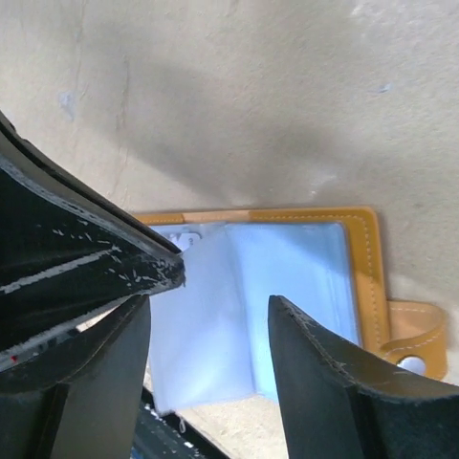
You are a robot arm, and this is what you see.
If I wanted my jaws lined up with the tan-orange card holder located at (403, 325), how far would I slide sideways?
7.8 centimeters right
